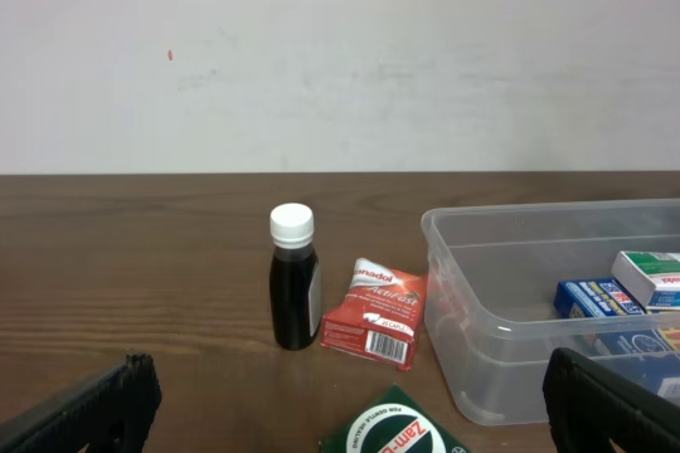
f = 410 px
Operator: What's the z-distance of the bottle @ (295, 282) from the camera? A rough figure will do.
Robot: Close to 29 cm.
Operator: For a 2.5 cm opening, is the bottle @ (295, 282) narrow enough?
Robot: no
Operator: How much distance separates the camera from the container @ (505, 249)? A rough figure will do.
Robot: 31 cm, roughly.
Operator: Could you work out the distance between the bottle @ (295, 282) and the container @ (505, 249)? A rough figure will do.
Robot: About 16 cm, straight-line.
